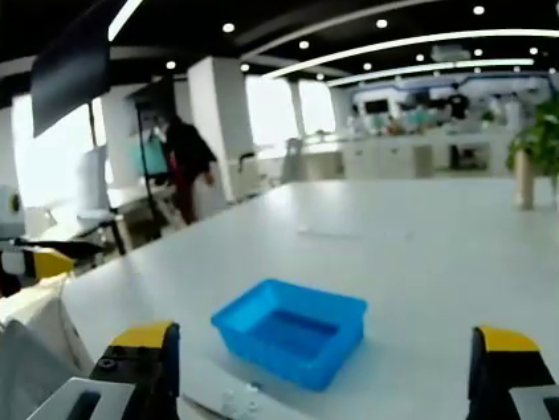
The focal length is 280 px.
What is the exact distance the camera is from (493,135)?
1952 millimetres

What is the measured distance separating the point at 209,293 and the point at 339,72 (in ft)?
15.87

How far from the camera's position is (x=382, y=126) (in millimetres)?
4517

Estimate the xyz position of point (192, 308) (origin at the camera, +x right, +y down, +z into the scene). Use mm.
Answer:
(-161, 177, 473)

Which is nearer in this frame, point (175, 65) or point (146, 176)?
point (146, 176)

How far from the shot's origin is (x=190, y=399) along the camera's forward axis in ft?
0.88

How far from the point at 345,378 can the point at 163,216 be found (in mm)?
2424

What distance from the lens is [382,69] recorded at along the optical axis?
4454mm

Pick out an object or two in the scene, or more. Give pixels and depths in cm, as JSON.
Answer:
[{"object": "tweezers", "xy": [221, 416], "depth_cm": 24.1}, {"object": "washers", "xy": [244, 398], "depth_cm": 26.5}, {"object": "container", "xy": [289, 330], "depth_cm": 37.0}]

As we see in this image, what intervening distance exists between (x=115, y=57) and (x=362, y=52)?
401.7 centimetres

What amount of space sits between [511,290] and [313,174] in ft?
10.76

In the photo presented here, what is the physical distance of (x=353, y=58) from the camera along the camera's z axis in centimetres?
441.8

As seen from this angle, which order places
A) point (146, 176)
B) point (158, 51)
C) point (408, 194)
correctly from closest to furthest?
1. point (408, 194)
2. point (146, 176)
3. point (158, 51)

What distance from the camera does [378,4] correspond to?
104.97 inches

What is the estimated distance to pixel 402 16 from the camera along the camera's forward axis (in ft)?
9.88

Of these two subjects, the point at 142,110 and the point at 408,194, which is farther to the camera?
the point at 142,110

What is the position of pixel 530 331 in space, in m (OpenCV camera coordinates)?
(0.295, 0.161, 0.215)

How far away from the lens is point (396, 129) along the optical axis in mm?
4426
